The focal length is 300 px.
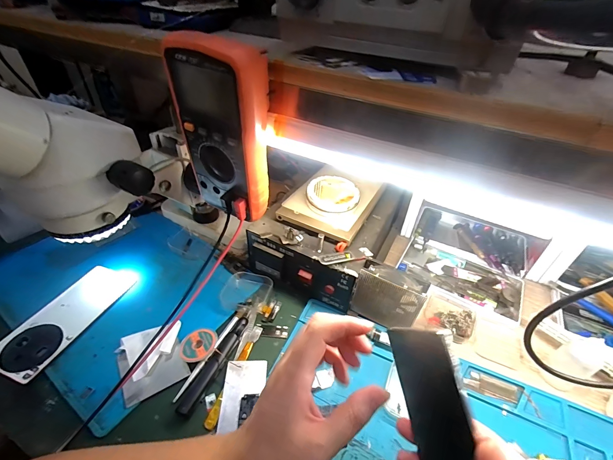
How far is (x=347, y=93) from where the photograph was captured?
24.4cm

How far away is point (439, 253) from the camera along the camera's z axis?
1.672 ft

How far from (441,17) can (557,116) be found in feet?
0.327

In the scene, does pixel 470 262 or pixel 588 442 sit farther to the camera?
pixel 470 262

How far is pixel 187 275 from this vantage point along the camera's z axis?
1.533 ft

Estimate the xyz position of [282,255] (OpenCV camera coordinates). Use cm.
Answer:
(-3.1, 3.4, 39.6)

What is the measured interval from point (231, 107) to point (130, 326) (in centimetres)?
32.7

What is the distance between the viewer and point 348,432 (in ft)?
0.685

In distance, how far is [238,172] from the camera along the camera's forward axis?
0.301m

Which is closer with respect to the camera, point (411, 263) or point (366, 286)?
point (366, 286)

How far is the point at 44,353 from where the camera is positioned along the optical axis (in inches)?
13.62

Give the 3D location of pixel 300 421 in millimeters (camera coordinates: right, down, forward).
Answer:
(-4, 133, 206)

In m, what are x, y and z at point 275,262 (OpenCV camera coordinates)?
(-0.043, 0.045, 0.411)

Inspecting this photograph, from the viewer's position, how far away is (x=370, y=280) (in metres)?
0.360

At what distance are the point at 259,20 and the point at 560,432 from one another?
0.559 m

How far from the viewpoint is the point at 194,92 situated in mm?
262

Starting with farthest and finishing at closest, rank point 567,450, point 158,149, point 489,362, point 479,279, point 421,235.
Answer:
point 421,235 → point 479,279 → point 158,149 → point 489,362 → point 567,450

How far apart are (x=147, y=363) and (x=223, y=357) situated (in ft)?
0.275

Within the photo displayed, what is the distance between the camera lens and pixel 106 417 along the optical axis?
30.4 cm

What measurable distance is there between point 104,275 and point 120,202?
0.530 ft

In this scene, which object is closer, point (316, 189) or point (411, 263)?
point (316, 189)

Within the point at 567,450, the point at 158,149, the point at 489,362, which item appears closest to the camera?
the point at 567,450

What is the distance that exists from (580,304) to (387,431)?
0.360 m
